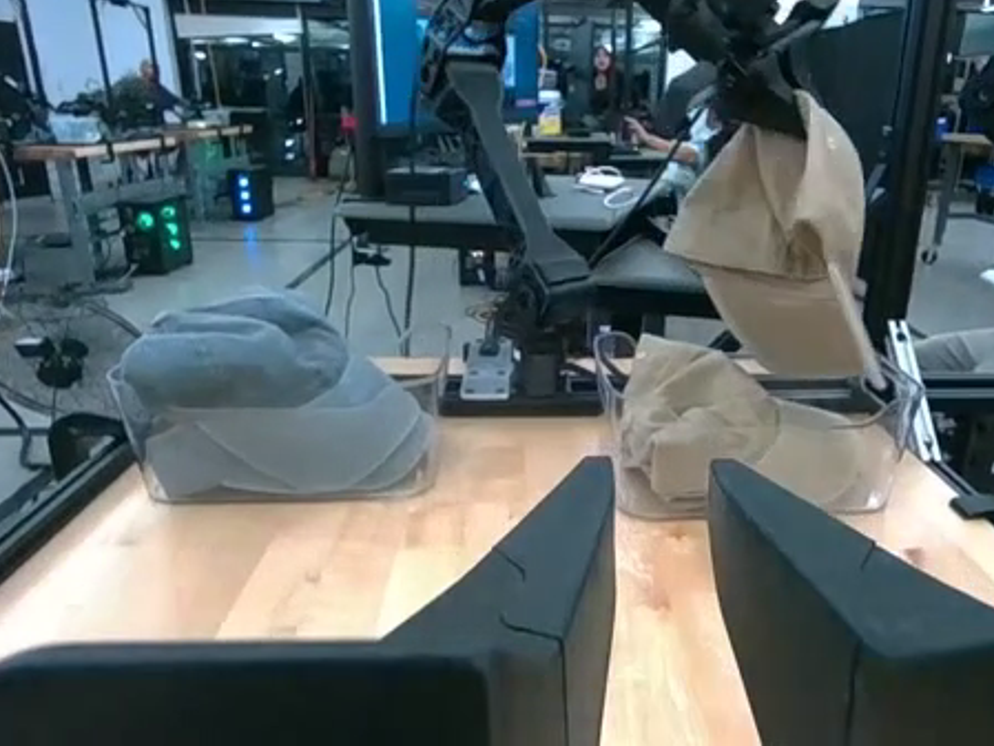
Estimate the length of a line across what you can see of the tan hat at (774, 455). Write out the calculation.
Actual size ~ 22.6 cm
Opposite edges: (620, 420), (888, 481)
Size in pixels = sqrt((888 - 620)**2 + (481 - 420)**2) = 275 px
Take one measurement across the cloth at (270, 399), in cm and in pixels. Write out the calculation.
Actual size ~ 17.6 cm
Opposite edges: (268, 293), (273, 494)
Size in pixels = sqrt((273 - 268)**2 + (494 - 293)**2) = 201 px
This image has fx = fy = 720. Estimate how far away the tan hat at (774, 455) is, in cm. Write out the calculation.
Distance from the camera = focal length * actual size / size in pixels = 720 * 22.6 / 275 = 59.2 cm
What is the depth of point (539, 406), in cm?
74.8
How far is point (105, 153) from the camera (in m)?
4.062
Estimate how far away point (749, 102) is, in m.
0.539
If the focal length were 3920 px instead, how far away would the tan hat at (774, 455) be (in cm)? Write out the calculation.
Distance from the camera = focal length * actual size / size in pixels = 3920 * 22.6 / 275 = 322.2 cm
